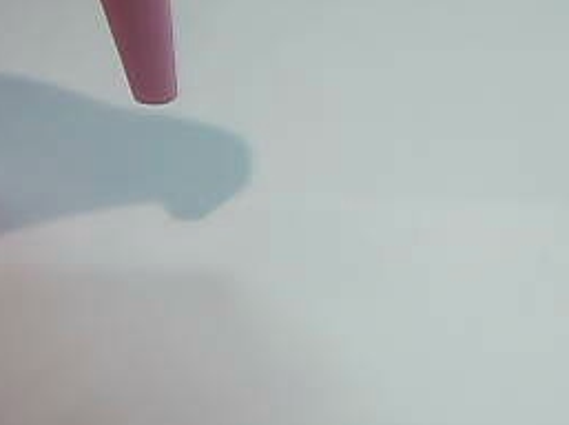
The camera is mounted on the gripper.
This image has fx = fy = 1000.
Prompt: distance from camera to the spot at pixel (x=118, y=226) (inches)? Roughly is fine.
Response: 14 inches

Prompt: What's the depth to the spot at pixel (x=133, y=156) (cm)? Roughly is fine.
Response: 38 centimetres

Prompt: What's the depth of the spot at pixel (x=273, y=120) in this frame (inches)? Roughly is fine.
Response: 15 inches

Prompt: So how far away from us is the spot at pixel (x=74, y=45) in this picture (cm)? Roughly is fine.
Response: 46 centimetres

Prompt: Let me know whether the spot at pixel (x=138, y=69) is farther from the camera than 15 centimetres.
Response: Yes

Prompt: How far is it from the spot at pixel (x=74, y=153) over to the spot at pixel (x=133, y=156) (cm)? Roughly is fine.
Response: 2 centimetres

